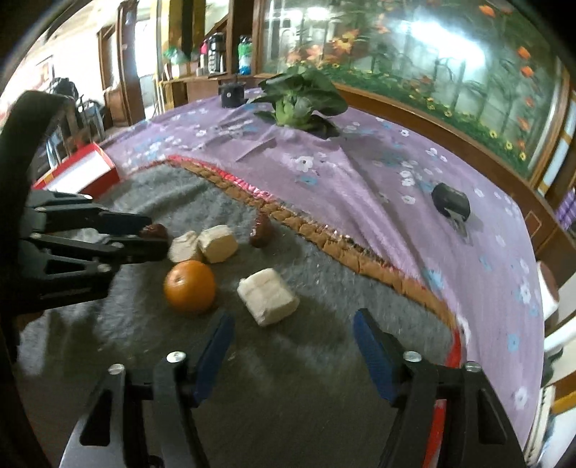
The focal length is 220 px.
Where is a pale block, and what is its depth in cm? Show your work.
Location: (265, 293)
Edges: (253, 274), (283, 318)
Size in the image = sqrt((283 - 253)^2 + (318 - 274)^2) = 53 px
Real size: about 3.1 cm
Depth = focal length * real size / size in the image = 220 * 3.1 / 53 = 12.9 cm
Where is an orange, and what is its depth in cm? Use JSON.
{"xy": [190, 283], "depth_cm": 11.7}
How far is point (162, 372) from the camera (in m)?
0.058
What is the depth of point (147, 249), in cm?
13.7
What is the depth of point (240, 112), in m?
0.399
